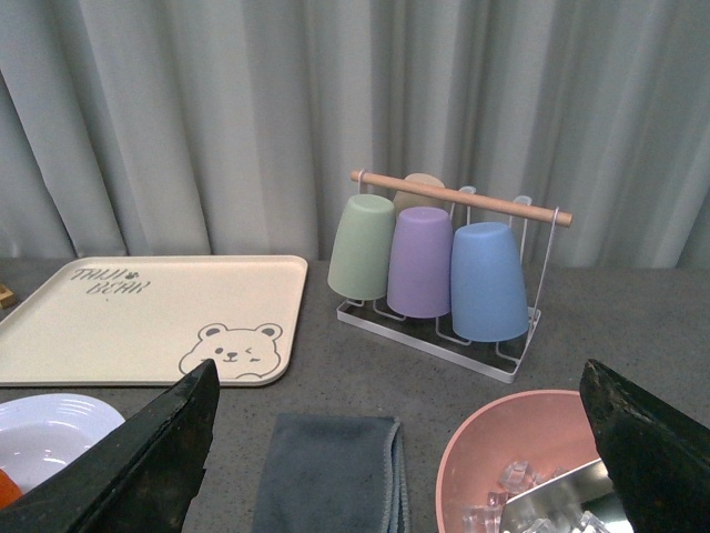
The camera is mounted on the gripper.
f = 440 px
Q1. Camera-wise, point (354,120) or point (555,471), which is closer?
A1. Point (555,471)

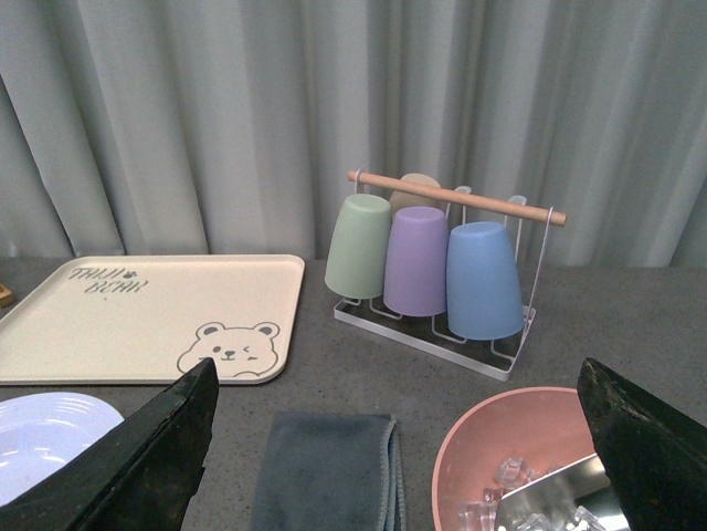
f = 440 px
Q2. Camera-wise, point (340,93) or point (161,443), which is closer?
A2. Point (161,443)

